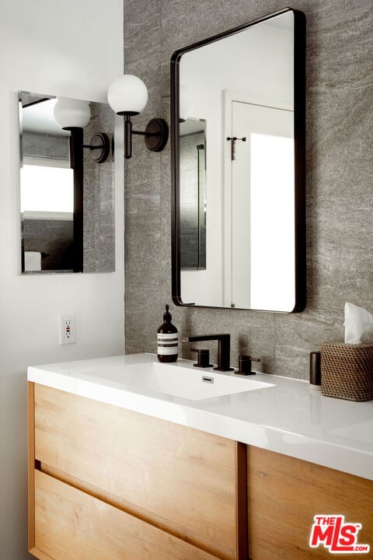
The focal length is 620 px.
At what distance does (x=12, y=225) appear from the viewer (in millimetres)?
2150

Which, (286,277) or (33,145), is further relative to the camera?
(33,145)

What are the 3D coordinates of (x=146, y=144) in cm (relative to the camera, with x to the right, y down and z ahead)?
(-15, -50, 231)

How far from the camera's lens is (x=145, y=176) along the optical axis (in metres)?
2.37

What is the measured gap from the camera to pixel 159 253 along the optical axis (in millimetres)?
2299

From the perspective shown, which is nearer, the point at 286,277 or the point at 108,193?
the point at 286,277

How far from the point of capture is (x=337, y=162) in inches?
66.0

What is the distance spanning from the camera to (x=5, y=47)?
6.95 feet

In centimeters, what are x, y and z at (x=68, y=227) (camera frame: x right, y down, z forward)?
(-43, -19, 227)

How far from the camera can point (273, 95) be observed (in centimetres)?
180

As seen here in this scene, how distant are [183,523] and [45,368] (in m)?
0.78

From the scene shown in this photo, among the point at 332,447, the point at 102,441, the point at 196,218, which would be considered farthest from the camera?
the point at 196,218

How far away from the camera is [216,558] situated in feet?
4.51

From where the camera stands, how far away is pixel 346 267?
65.4 inches

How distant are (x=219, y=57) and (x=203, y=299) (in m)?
0.79

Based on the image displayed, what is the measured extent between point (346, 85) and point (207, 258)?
0.71 metres

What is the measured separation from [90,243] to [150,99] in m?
0.59

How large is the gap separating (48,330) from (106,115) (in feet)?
2.77

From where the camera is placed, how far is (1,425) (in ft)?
6.91

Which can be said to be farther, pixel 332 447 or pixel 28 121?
pixel 28 121

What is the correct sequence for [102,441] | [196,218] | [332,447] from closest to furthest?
[332,447], [102,441], [196,218]

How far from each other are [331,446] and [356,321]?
47 cm

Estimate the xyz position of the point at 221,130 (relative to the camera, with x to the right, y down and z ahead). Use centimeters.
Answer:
(11, -48, 200)
